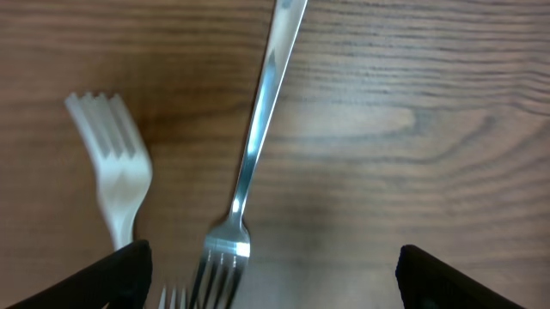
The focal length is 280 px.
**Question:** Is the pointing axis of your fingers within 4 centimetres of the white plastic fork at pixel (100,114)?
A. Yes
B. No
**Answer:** B. No

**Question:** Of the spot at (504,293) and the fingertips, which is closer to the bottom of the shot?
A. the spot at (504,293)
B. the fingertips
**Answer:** A. the spot at (504,293)

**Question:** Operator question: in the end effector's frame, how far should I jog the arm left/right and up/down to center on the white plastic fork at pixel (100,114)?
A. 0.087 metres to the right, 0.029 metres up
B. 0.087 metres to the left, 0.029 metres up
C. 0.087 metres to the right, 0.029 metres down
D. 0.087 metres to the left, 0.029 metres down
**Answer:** B. 0.087 metres to the left, 0.029 metres up

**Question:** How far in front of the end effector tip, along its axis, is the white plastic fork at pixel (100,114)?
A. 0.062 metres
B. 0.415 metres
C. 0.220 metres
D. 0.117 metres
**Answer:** A. 0.062 metres

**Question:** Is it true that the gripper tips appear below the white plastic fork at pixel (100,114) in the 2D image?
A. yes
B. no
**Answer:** A. yes

